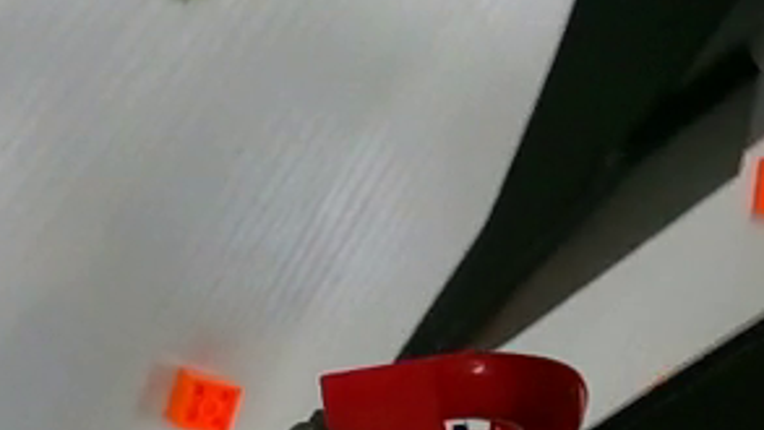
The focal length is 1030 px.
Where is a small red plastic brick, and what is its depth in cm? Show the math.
Location: (204, 402)
Edges: (168, 393), (235, 415)
Apparent size = √((235 − 168)² + (415 − 393)²) = 71 px
Actual size ≈ 2.0 cm
Depth = focal length × actual size / apparent size = 1030 × 2.0 / 71 = 29.0 cm
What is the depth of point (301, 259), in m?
0.319
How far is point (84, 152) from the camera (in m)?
0.277
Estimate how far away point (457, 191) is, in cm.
34.5
